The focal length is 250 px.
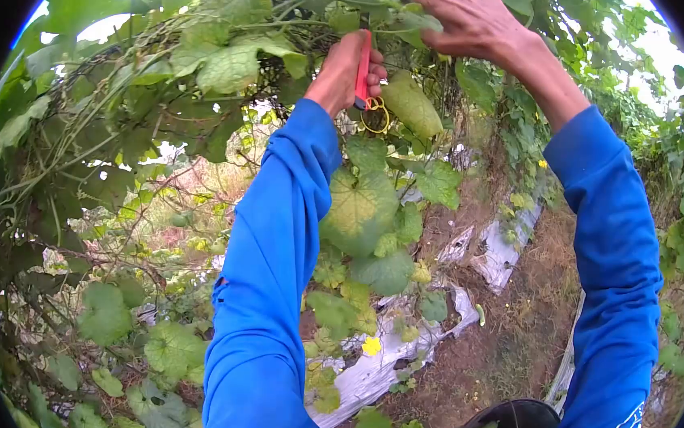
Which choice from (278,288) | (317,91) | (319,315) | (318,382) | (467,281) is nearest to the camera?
(278,288)

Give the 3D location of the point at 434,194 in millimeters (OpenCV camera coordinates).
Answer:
(212, -46, 542)

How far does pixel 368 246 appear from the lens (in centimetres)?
44.6

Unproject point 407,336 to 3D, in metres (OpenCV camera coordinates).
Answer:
(0.384, 0.709, 1.285)

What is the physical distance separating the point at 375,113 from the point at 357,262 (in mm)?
335

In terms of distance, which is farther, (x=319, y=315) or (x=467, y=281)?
(x=467, y=281)

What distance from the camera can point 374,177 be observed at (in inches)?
17.57

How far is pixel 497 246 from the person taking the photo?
6.314 ft

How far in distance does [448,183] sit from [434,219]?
36.9 cm

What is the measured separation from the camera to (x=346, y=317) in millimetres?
480

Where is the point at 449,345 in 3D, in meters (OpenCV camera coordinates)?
(0.723, 0.872, 1.383)

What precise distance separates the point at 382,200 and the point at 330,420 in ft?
4.046

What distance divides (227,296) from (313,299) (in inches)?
13.99

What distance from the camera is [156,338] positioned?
32.4 centimetres

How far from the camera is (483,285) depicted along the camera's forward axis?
1714mm

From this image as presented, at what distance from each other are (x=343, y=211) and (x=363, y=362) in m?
1.189

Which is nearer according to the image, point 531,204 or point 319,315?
point 319,315

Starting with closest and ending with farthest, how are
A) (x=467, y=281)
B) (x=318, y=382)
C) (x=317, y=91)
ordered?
(x=317, y=91) → (x=318, y=382) → (x=467, y=281)

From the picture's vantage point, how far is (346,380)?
1169 mm

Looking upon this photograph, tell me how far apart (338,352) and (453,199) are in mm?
749

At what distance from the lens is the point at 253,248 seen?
214mm

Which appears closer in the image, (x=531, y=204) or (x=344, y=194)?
(x=344, y=194)

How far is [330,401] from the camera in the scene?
1028 mm
